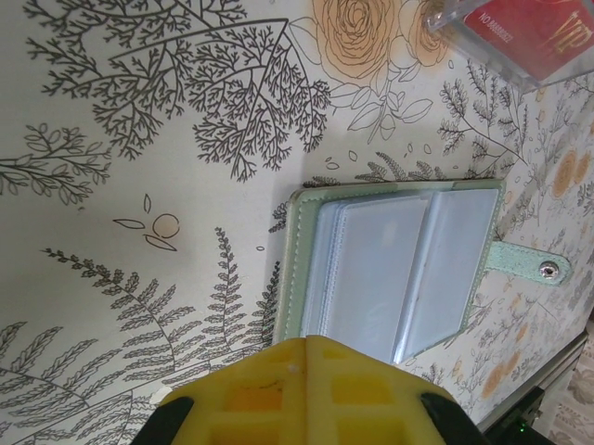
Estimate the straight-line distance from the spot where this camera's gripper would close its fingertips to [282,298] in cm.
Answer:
3.5

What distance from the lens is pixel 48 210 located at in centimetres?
8.2

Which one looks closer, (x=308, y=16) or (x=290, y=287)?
(x=308, y=16)

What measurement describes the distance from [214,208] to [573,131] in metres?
0.29

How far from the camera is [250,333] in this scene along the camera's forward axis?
0.13 m

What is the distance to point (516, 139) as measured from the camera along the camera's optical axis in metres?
0.22

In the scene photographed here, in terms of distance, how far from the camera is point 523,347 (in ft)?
1.25

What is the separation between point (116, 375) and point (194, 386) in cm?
5.2

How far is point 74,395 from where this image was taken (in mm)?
99

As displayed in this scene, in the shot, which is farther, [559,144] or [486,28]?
[559,144]

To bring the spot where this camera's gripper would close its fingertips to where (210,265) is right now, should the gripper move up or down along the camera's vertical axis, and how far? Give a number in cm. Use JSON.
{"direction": "up", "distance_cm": 2.1}

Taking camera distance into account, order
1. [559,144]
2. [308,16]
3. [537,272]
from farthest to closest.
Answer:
[559,144] > [537,272] > [308,16]

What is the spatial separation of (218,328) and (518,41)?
0.17 metres

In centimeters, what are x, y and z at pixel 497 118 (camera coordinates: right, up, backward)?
(10.7, 5.7, -19.5)

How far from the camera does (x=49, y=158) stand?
7.9 cm

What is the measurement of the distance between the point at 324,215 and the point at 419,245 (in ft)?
0.21

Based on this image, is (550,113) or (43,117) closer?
(43,117)

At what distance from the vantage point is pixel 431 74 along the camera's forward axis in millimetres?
149

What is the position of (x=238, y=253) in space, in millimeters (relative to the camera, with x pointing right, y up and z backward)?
(-20, -10, -118)

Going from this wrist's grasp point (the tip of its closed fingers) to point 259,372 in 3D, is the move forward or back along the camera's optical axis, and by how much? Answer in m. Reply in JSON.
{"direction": "back", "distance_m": 0.021}

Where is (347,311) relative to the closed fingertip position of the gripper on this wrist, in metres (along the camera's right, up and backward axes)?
(0.017, -0.002, -0.053)

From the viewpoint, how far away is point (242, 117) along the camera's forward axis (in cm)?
10.4

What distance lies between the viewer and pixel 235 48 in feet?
0.32

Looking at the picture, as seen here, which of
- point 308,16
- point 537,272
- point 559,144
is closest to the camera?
point 308,16

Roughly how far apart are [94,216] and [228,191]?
3.7cm

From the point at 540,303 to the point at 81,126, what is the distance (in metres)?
0.43

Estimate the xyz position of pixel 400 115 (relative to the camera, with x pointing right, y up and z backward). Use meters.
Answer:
(0.040, 0.044, -0.146)
